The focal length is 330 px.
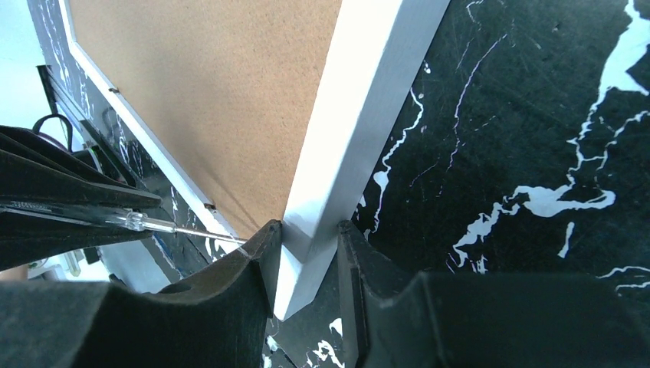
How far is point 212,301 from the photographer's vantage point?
0.198 ft

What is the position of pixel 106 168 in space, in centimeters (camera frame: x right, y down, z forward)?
(-30.4, -2.7, 45.8)

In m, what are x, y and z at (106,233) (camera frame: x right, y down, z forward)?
(-0.108, 0.023, 0.162)

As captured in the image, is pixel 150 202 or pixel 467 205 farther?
pixel 150 202

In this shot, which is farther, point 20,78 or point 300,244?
point 20,78

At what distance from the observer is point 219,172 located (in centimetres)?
19.4

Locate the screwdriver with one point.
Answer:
[184,228]

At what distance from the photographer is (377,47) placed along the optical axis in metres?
0.09

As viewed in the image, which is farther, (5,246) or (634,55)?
(5,246)

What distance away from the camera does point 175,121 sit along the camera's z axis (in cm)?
21.6

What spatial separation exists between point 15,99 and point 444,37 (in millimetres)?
806

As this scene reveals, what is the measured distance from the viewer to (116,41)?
245mm

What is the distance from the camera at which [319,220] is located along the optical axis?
13.3 cm

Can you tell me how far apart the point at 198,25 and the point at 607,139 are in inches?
6.66

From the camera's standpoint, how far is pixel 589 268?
0.09 metres

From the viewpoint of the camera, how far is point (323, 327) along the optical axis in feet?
0.65

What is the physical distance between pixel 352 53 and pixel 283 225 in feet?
0.27

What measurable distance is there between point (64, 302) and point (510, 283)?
1.75 inches
